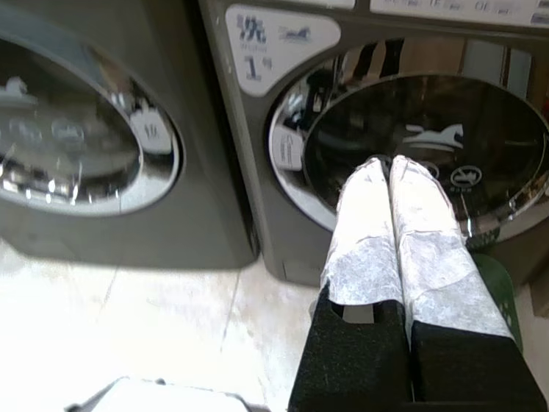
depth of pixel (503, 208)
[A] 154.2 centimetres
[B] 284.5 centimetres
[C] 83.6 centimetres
[C]
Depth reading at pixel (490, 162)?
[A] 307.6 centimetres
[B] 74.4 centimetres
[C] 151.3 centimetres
[B]
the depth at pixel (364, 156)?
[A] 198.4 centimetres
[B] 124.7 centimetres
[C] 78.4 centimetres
[C]
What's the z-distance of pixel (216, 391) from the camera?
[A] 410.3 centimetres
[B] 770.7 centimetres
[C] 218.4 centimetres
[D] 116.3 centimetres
[D]
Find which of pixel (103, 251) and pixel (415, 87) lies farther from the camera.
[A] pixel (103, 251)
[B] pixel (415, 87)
[A]
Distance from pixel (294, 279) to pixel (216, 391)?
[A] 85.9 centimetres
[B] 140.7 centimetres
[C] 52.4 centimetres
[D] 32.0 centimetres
[D]
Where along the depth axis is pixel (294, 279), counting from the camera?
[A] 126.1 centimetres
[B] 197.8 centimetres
[A]
